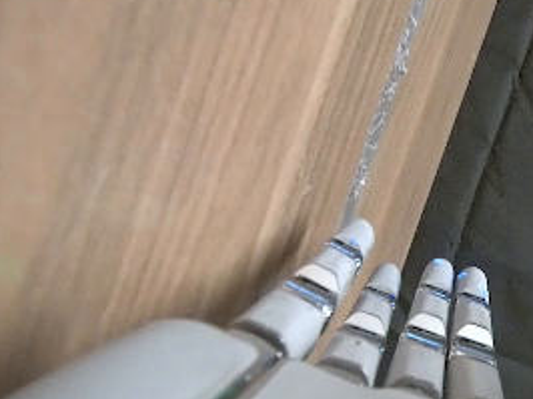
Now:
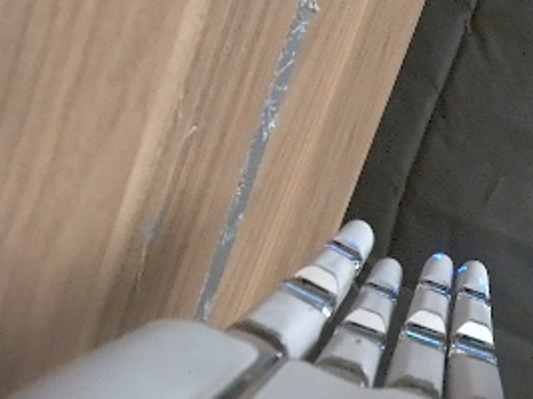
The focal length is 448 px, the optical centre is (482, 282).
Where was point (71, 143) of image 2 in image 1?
[221, 204]
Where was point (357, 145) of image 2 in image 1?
[417, 201]
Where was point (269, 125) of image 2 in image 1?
[360, 183]
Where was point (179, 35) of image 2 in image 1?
[308, 97]
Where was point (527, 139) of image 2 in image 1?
out of view
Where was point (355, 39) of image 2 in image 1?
[426, 99]
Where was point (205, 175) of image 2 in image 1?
[310, 233]
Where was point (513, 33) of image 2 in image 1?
out of view
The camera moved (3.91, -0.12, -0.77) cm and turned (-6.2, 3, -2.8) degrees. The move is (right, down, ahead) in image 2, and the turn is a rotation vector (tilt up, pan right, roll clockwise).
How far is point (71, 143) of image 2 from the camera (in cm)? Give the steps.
Same point in image 1: (221, 204)
Lens distortion: small, but non-square pixels can throw off triangulation
Depth by eye ≈ 13.2 cm
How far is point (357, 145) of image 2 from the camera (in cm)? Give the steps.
Same point in image 1: (417, 201)
Lens distortion: small, but non-square pixels can throw off triangulation
Depth by eye ≈ 43.6 cm
